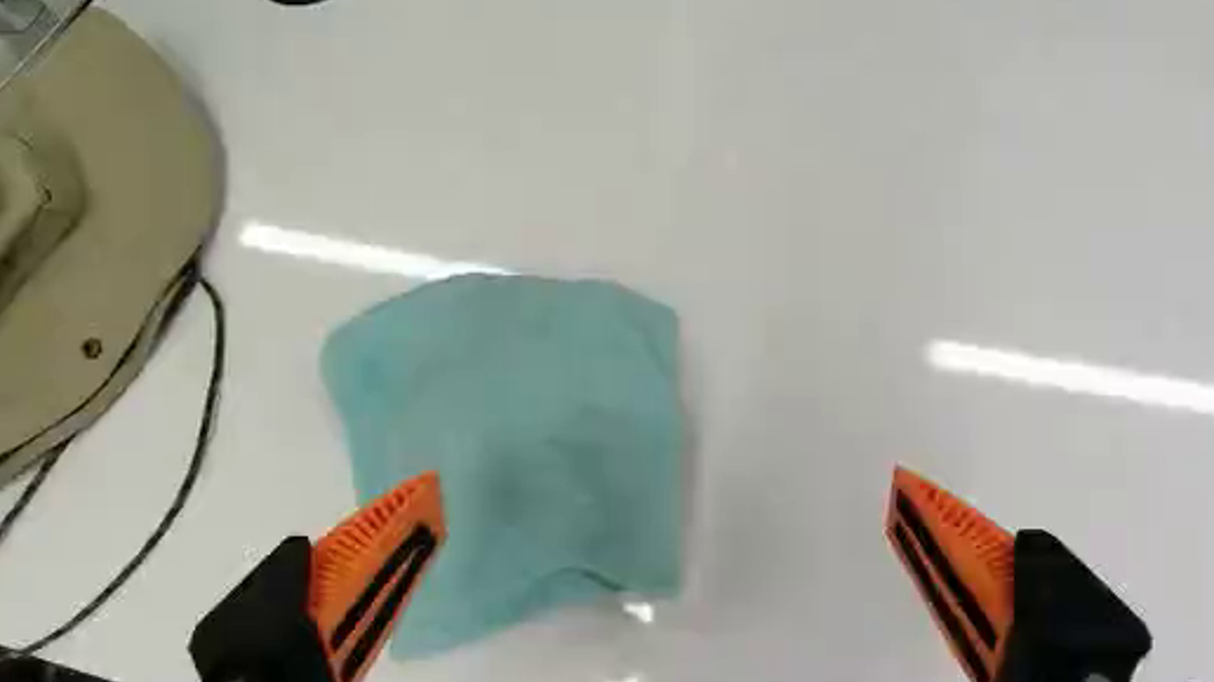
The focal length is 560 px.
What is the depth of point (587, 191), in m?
0.36
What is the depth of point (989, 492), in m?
0.28
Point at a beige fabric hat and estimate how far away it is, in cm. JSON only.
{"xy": [83, 245], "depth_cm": 33.7}
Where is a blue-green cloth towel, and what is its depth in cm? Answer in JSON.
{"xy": [521, 445], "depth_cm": 24.5}
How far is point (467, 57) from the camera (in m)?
0.40
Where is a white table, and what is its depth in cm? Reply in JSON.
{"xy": [829, 107], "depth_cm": 37.1}
